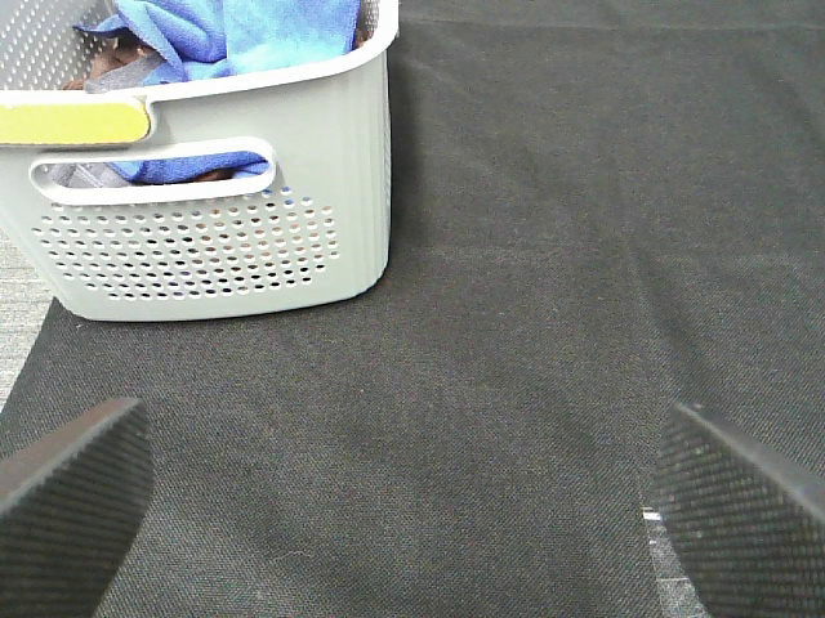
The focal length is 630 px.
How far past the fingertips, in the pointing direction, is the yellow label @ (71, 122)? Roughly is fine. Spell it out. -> twenty centimetres
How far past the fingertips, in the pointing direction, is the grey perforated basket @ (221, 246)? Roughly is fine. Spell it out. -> twenty-six centimetres
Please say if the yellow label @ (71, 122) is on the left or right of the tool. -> left
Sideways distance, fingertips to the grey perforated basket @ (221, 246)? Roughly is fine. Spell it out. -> eleven centimetres left
